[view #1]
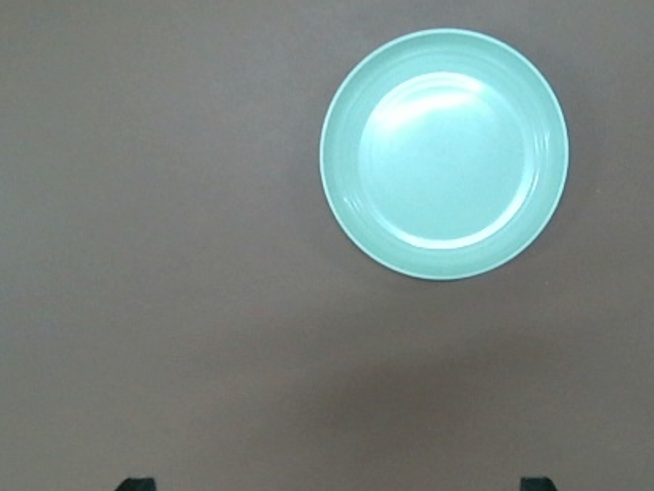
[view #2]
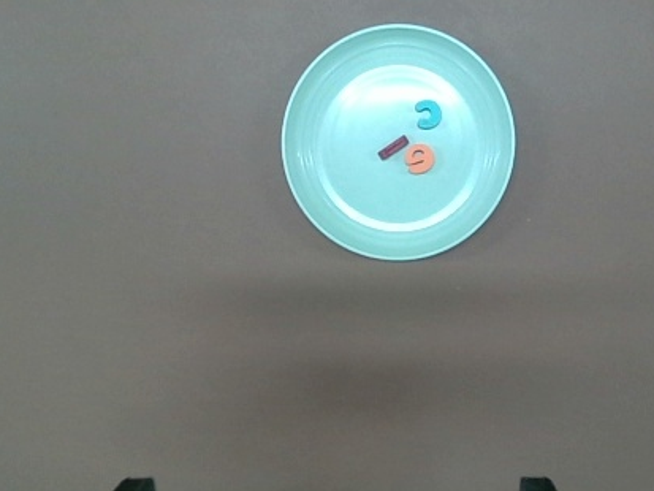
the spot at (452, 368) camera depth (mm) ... 567
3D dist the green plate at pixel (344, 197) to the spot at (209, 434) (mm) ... 268
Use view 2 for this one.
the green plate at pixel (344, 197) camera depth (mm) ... 547
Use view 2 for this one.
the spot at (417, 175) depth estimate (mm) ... 537
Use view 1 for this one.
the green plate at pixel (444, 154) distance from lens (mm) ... 501
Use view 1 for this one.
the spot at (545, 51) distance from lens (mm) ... 488
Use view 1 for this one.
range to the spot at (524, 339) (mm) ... 517
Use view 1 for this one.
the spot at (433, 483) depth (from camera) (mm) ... 541
